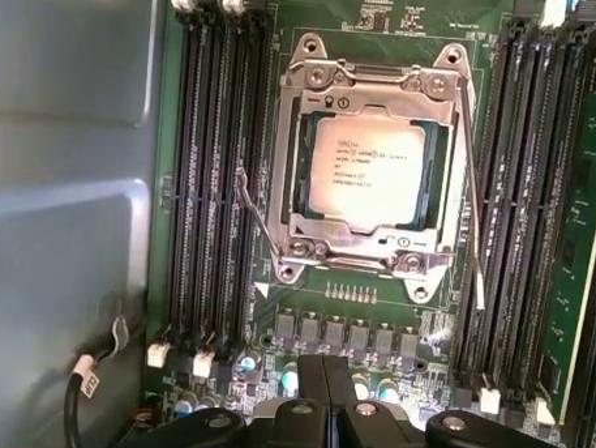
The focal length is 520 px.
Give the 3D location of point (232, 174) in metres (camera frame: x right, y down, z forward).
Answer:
(-0.027, -0.021, 0.214)

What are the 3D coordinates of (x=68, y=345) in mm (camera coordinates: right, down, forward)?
(-83, 44, 185)

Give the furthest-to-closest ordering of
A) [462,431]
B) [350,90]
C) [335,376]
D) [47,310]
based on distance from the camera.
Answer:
[350,90] > [47,310] > [335,376] > [462,431]

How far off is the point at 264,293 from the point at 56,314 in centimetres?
8.3

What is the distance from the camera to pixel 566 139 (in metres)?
0.19

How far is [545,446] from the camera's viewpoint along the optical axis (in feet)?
0.33

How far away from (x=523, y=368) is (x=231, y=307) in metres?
0.12

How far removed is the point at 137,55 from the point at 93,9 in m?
0.03

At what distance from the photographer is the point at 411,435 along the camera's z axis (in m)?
0.10

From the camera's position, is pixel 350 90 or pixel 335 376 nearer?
pixel 335 376

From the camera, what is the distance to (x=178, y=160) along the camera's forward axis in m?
0.21

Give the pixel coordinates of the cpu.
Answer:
[368,167]

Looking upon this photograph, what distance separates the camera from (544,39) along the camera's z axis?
7.17 inches

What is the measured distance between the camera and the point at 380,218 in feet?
0.67

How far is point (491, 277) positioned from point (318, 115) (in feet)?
0.30

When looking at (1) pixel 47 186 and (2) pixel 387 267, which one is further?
(2) pixel 387 267

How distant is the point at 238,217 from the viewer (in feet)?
0.72

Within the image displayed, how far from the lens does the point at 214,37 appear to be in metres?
0.20
